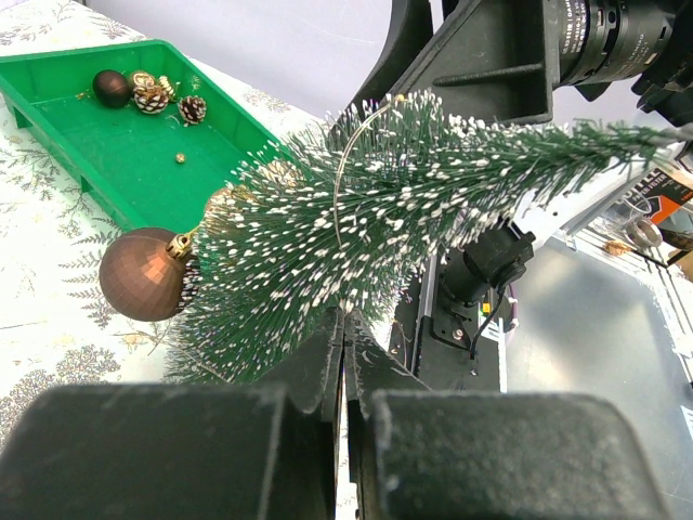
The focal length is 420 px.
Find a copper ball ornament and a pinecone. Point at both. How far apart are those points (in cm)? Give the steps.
Copper ball ornament: at (112, 89), depth ≈ 57.1 cm
Pinecone: at (191, 107), depth ≈ 61.7 cm
Offset across the image ≈ 9.2 cm
Depth offset = 61.7 − 57.1 = 4.6 cm
Total distance = √(offset across the image² + depth offset²) = √(9.2² + 4.6²) = 10.3 cm
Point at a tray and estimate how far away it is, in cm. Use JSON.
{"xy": [119, 152], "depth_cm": 55.1}
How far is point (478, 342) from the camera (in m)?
0.58
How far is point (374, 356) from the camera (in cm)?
9.8
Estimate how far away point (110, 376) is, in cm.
39.0
